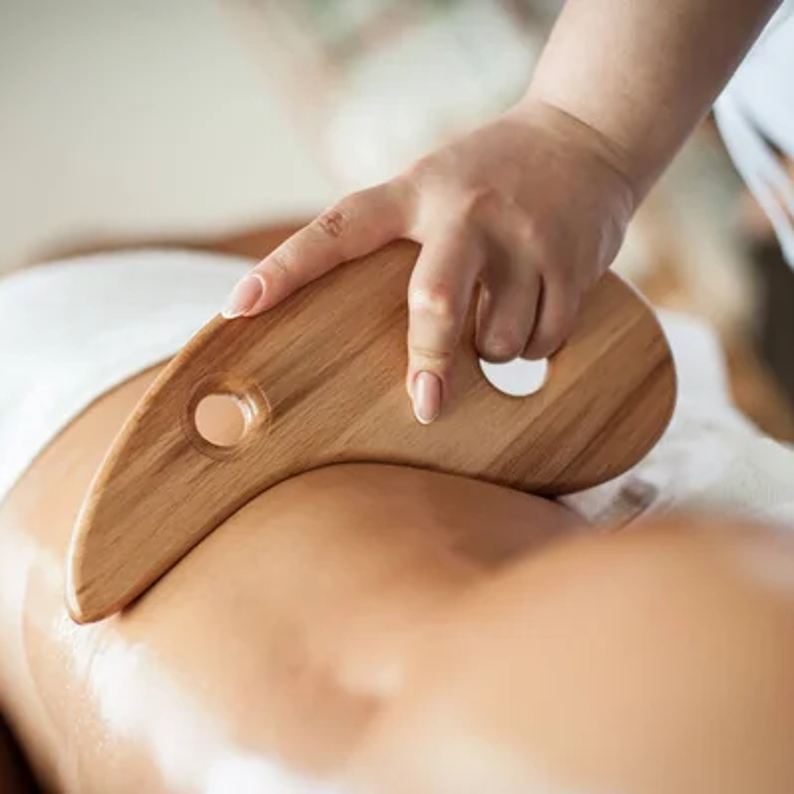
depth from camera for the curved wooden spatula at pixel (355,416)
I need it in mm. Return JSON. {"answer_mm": 669}
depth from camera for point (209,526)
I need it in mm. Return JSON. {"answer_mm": 646}
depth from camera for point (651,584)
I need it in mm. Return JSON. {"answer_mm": 524}
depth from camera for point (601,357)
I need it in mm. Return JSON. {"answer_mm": 711}
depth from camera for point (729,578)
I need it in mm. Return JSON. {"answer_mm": 514}
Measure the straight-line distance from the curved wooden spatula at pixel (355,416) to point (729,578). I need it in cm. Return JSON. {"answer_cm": 19.2}
